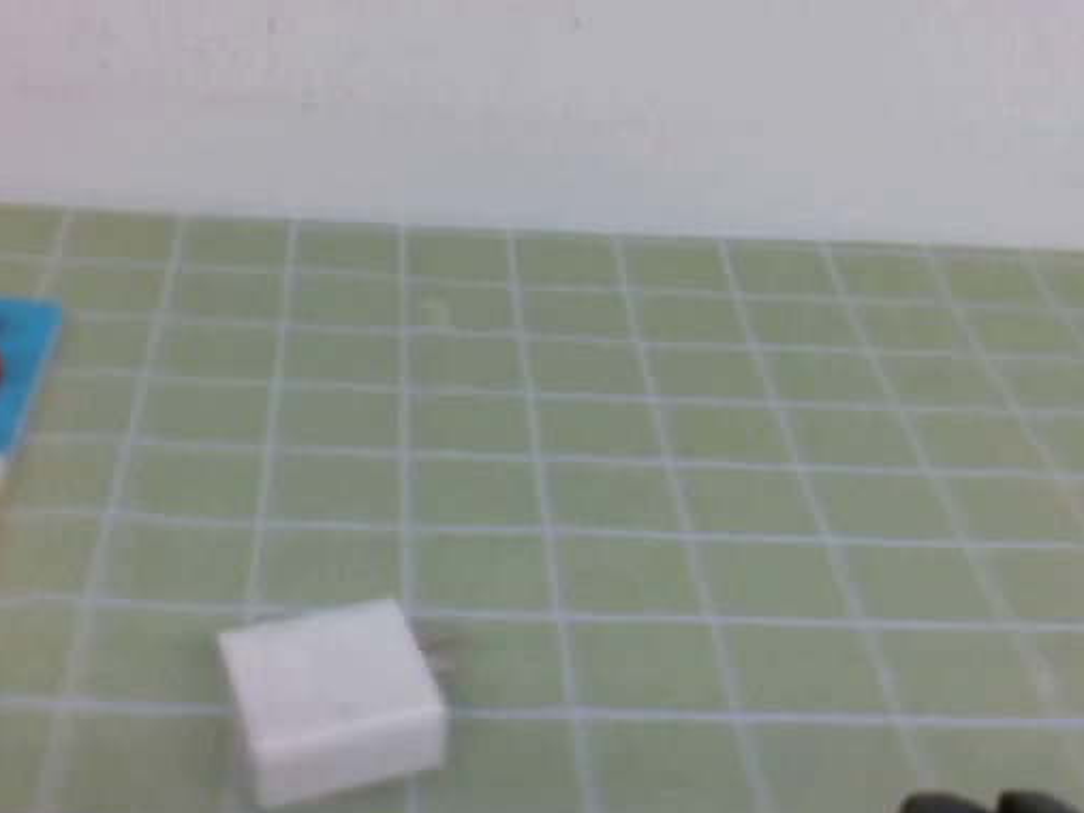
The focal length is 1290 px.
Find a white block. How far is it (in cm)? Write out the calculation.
Location: (334, 698)
Edges: (239, 722), (432, 675)
Size in the image = √((432 - 239)² + (722 - 675)²) = 199 px
True size ≈ 4.5 cm
Distance = focal length × true size / size in the image = 1290 × 4.5 / 199 = 29.2 cm
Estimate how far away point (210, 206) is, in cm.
46.7
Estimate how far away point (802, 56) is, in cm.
44.4
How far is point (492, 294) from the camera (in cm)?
45.0
